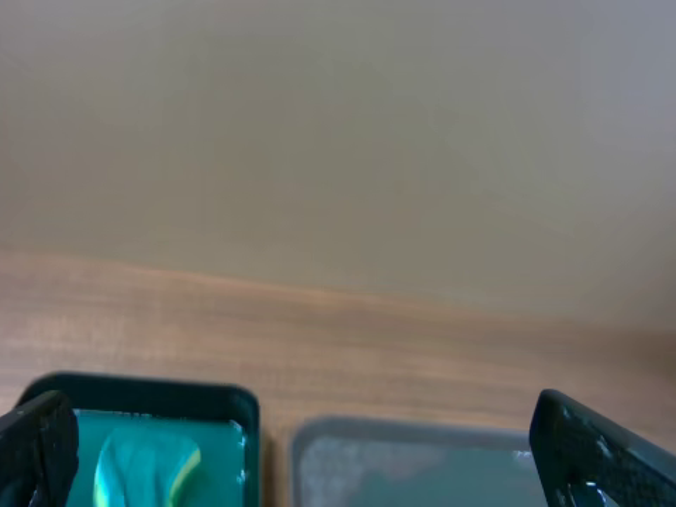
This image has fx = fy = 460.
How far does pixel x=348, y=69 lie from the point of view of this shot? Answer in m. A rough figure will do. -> Approximately 0.54 meters.
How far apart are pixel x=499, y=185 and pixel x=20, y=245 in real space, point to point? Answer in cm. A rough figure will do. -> roughly 66 centimeters
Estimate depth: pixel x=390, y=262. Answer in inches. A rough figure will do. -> I'd estimate 26 inches.
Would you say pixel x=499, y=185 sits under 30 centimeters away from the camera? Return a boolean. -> False
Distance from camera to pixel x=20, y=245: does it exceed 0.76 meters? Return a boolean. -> False
